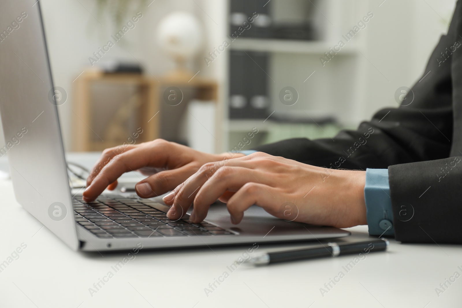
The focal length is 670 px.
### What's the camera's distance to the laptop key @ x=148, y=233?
55.3 cm from the camera.

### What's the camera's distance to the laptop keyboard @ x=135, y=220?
60.3 cm from the camera.

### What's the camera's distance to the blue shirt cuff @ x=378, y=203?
62.1 cm from the camera.

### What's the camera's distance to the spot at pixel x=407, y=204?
60.4 cm from the camera.

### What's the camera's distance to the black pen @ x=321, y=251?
54.7 cm from the camera.

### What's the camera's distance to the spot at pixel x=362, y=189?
63.2 cm from the camera.

